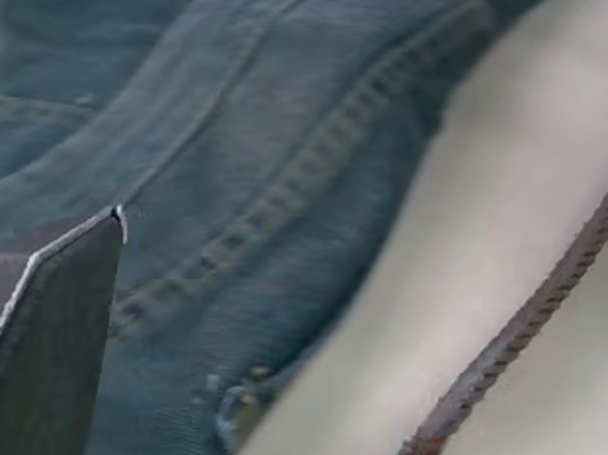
Does the camera see the surface at column 456, row 69 from a shorter distance than the surface at column 390, row 278? Yes or no?
no
how far away is the surface at column 69, row 311 from the camera in this shot
[millimeters]
83 millimeters
How far is the surface at column 141, row 204 from me, looking through this camera, in millimeters?
219 millimeters
